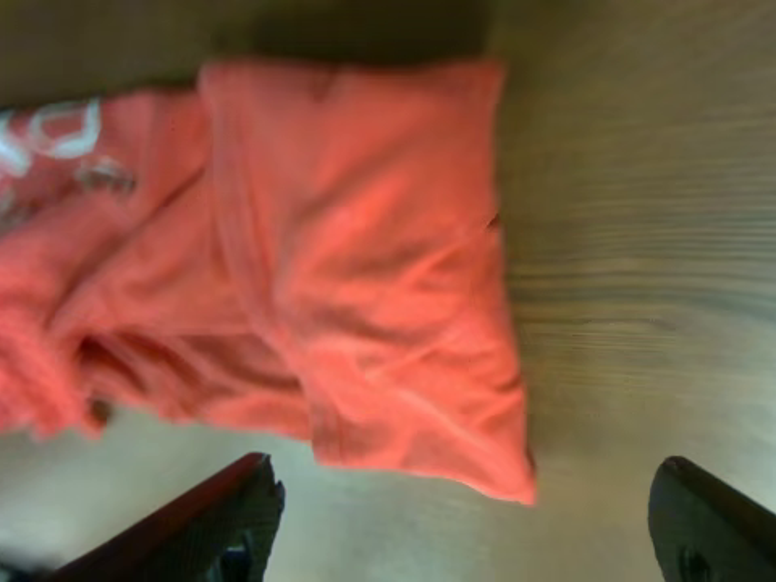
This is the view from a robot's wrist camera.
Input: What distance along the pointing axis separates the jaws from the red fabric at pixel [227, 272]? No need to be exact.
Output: about 0.15 meters
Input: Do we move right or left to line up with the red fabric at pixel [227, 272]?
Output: left
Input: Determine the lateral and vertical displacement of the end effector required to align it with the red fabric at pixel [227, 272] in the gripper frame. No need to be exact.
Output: 0.11 meters to the left / 0.02 meters down
